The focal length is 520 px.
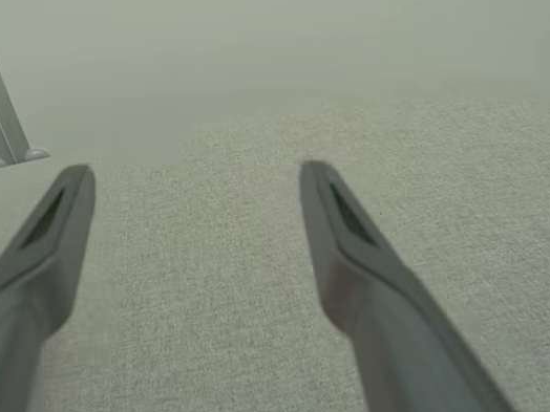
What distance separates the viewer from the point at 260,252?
32.1 centimetres

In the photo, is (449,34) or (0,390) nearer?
(0,390)

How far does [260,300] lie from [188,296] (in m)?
0.041

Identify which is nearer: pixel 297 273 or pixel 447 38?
pixel 297 273

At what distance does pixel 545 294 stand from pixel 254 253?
14.6cm

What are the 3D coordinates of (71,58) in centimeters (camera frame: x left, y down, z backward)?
(29.4, -21.5, -70.5)

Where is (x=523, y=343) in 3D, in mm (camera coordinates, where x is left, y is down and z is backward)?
(-109, 60, -263)

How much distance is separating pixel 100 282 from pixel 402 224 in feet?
0.604

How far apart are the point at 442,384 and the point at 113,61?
2.414 feet

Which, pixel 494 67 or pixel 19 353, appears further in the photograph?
pixel 494 67

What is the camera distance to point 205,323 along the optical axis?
0.918ft

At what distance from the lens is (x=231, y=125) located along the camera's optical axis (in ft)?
1.546

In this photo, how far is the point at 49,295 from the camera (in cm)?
8.1

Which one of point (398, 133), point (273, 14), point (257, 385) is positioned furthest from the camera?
point (273, 14)

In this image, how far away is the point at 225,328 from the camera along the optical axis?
0.910 ft

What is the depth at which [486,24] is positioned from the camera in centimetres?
82.0

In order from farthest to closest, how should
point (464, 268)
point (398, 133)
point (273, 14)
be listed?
1. point (273, 14)
2. point (398, 133)
3. point (464, 268)

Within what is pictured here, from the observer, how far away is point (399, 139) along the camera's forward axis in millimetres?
412

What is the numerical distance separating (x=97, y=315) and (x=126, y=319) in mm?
18

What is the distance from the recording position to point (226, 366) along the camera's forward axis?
0.259 metres

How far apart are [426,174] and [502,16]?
1.873 feet

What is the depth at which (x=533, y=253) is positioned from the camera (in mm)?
307

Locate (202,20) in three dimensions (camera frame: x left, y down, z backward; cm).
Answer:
(10.1, -26.7, -71.8)
